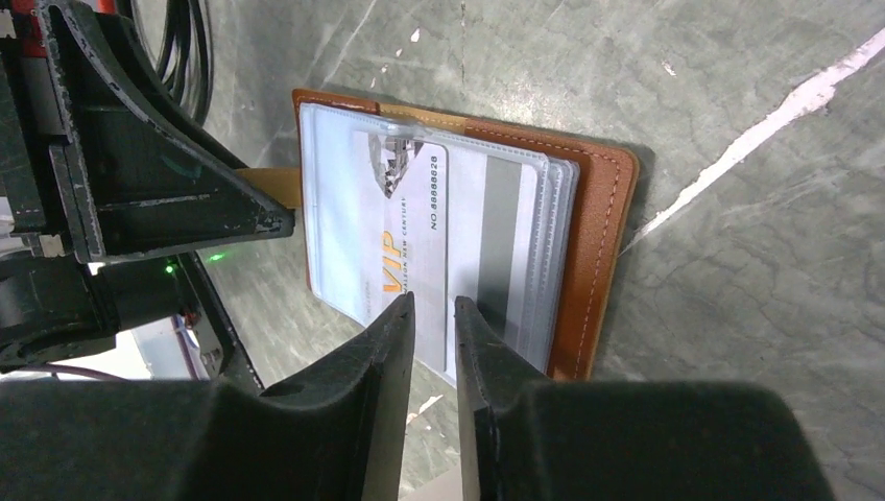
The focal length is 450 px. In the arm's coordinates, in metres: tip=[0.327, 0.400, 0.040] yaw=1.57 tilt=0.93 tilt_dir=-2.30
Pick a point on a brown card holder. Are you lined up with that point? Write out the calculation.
Brown card holder: at (606, 162)
Going straight down, the gripper lands at: (482, 285)
Gap right in the picture ≈ 0.045 m
Gap up in the picture ≈ 0.048 m
Picture right, in the arm's axes = (cos(yaw), sin(yaw)) = (cos(1.57), sin(1.57)) = (0.001, 1.000)
Picture up, in the arm's axes = (-sin(yaw), cos(yaw)) = (-1.000, 0.001)
Move = gap right × picture right + gap up × picture up = 0.045 × (0.001, 1.000) + 0.048 × (-1.000, 0.001) = (-0.048, 0.045) m
Target = tip + move = (0.327, 0.400) + (-0.048, 0.045) = (0.279, 0.445) m
Length of the move = √((-0.048)² + 0.045²) = 0.066 m
Lined up (within 0.02 m)? 0.066 ≥ 0.02, so no
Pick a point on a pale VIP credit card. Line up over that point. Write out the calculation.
Pale VIP credit card: at (404, 227)
Going straight down, the gripper lands at: (482, 285)
Gap right in the picture ≈ -0.030 m
Gap up in the picture ≈ 0.019 m
Picture right, in the arm's axes = (cos(yaw), sin(yaw)) = (cos(1.57), sin(1.57)) = (0.001, 1.000)
Picture up, in the arm's axes = (-sin(yaw), cos(yaw)) = (-1.000, 0.001)
Move = gap right × picture right + gap up × picture up = -0.030 × (0.001, 1.000) + 0.019 × (-1.000, 0.001) = (-0.019, -0.030) m
Target = tip + move = (0.327, 0.400) + (-0.019, -0.030) = (0.308, 0.370) m
Length of the move = √((-0.019)² + (-0.030)²) = 0.036 m
Lined up to begin with (within 0.02 m)? 0.036 ≥ 0.02, so no
